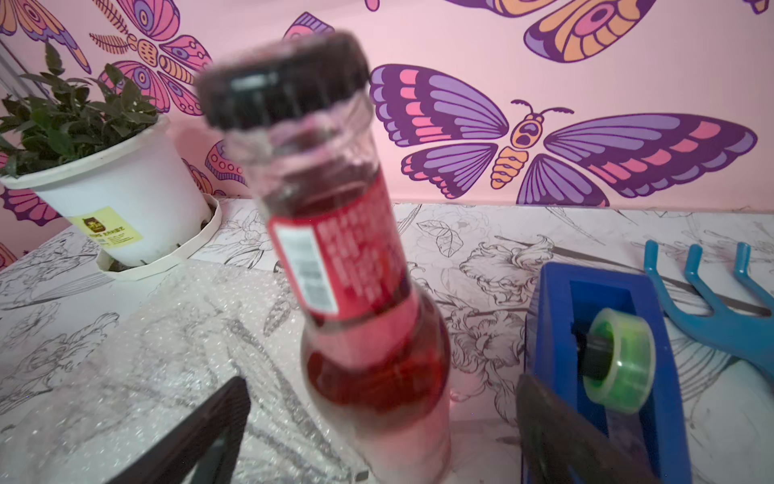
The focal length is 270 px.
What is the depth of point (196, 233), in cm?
39.0
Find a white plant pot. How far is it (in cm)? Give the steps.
Pixel: (127, 194)
Edge pixels: (89, 155), (131, 266)
Size in the image = √((131 - 89)² + (266 - 155)²) = 119 px
Actual size ≈ 14.6 cm
Distance = focal length · actual size / size in the image = 270 · 14.6 / 119 = 33.1 cm
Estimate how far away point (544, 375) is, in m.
0.15
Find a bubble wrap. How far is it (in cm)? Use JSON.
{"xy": [216, 326], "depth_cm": 27.9}
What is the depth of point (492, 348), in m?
0.22
